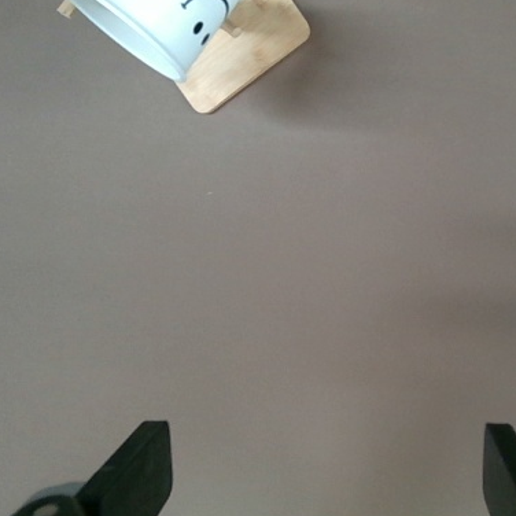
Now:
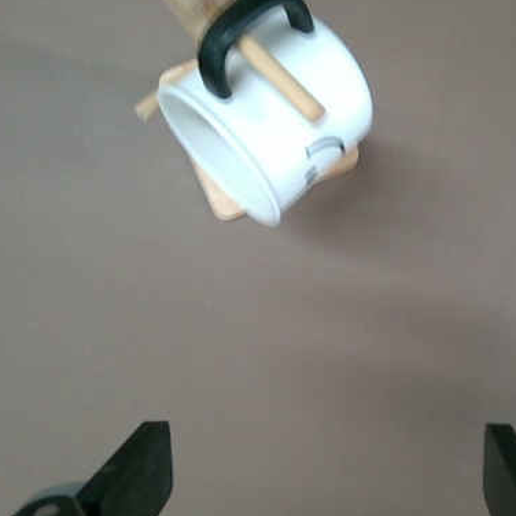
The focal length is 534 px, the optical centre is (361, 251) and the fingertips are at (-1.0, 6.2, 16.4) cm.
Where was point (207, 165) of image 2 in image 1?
[133, 48]
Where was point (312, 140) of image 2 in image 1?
out of view
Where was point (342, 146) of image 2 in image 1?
out of view
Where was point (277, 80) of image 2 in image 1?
out of view
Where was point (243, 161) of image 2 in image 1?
[135, 30]
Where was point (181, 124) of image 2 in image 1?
[94, 14]
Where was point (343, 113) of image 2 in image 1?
out of view
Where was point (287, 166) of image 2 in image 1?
[171, 25]
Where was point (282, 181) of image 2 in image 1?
[168, 37]
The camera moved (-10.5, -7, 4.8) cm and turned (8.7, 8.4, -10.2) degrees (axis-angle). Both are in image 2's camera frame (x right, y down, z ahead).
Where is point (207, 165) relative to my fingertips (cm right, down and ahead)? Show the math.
In image 1: (133, 48)
Lens distortion: small
Without the rotation = (133, 48) rotated by (-8.7, -8.4, 10.2) degrees = (83, 81)
Disparity in x = 83 - 207 = -124 px
Pixels from centre = 83 - 361 = -278 px
Depth = (focal length · move right - pixels from centre · move ahead) / disparity = (534 · (-10.5) - (-278) · 4.8) / (-124) = (-5607 - (-1334.4)) / (-124) = -4272.6 / (-124) = 34.5 cm
Right of the camera = (x - centre x) · depth / focal length = (207 - 361) · 34.5 / 534 = -9.9 cm
Down from the camera = (y - centre y) · depth / focal length = (165 - 251) · 34.5 / 534 = -5.6 cm
Offset = (right, down, depth) - fingertips = (-9.9, -5.6, 34.5) - (-1.0, 6.2, 16.4) = (-8.9, -11.8, 18.1) cm
Between the fingers? no
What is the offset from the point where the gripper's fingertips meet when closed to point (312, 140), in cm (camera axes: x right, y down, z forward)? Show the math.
In image 1: out of view, so can't triangulate
Depth by eye ≈ 27.9 cm
Right of the camera = (x - centre x) · depth / focal length = (312 - 361) · 27.9 / 534 = -2.6 cm
Down from the camera = (y - centre y) · depth / focal length = (140 - 251) · 27.9 / 534 = -5.8 cm
Offset = (right, down, depth) - fingertips = (-2.6, -5.8, 27.9) - (-1.0, 6.2, 16.4) = (-1.6, -12.0, 11.5) cm
Between the fingers? no
